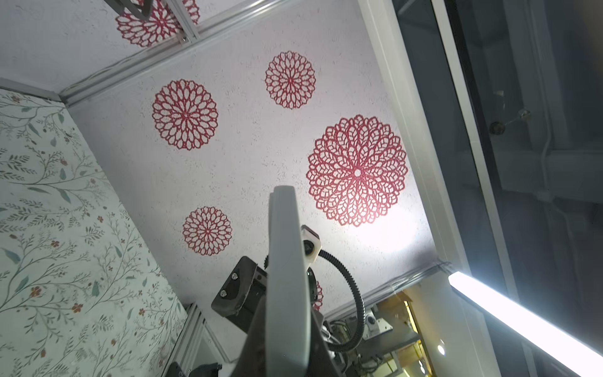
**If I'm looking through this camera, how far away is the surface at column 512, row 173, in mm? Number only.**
1825

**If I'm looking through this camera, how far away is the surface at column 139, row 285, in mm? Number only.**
581

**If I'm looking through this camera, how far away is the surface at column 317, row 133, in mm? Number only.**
743

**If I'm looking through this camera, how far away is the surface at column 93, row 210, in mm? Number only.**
543

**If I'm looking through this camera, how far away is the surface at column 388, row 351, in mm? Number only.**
679

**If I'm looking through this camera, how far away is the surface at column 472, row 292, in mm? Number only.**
658

